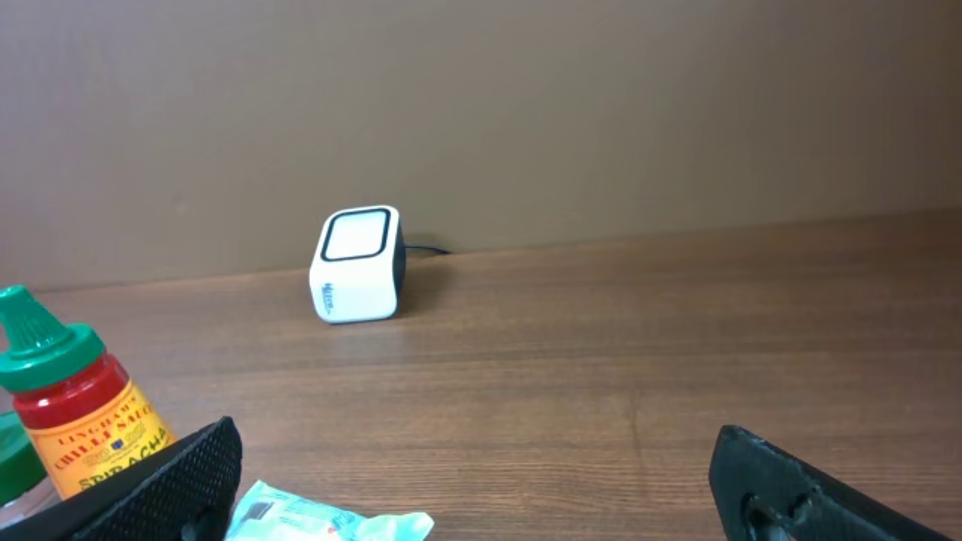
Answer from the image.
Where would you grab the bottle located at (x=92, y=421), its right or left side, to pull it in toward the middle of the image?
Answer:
right
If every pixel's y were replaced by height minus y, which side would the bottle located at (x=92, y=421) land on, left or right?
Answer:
left
